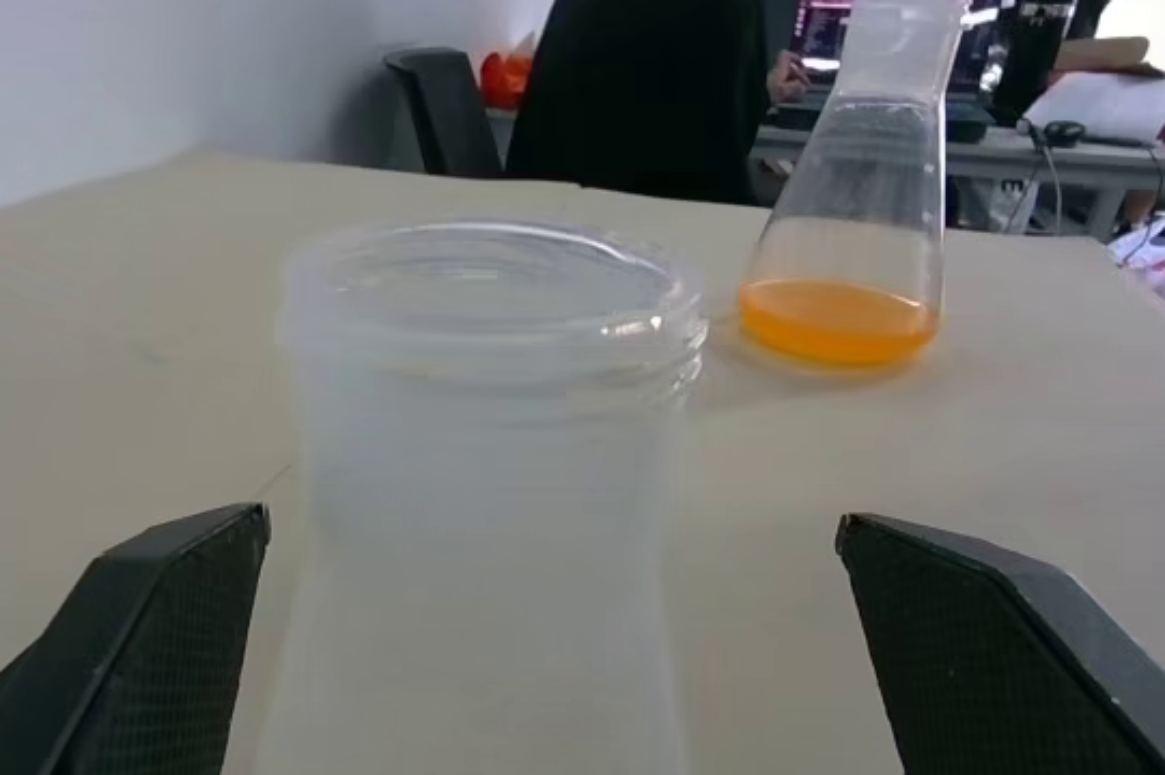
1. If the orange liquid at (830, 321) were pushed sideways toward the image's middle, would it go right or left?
left
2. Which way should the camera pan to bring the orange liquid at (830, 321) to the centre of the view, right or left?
right
